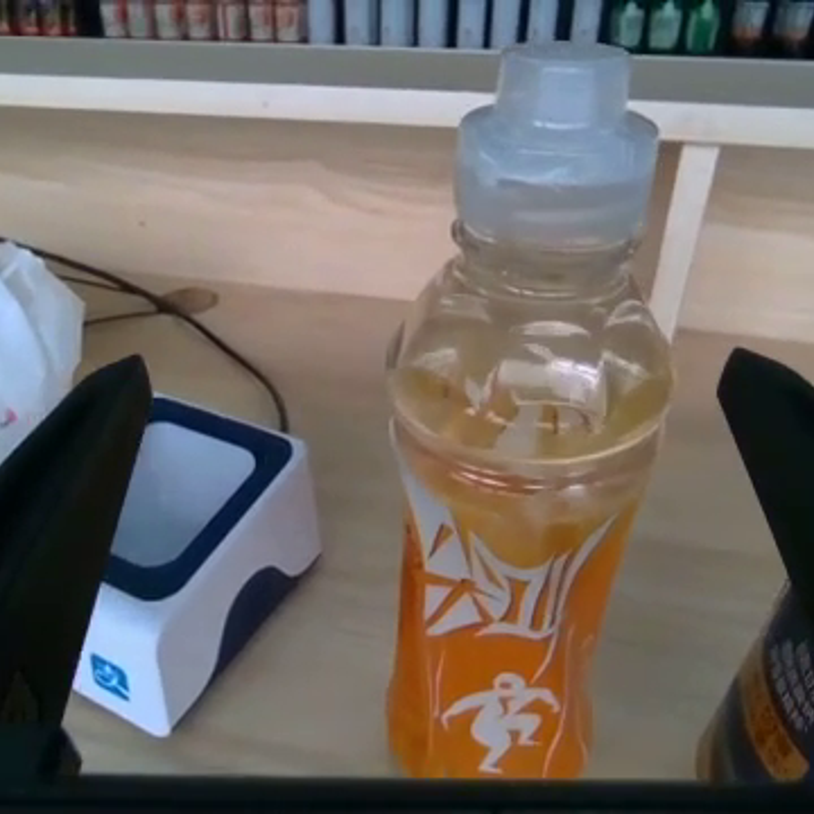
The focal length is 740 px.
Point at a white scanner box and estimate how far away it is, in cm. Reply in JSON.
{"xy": [215, 543], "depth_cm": 27.2}
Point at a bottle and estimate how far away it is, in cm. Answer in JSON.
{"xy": [532, 376], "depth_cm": 14.9}
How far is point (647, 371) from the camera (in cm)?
15.3
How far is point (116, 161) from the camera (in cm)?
56.4
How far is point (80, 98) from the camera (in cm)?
42.3
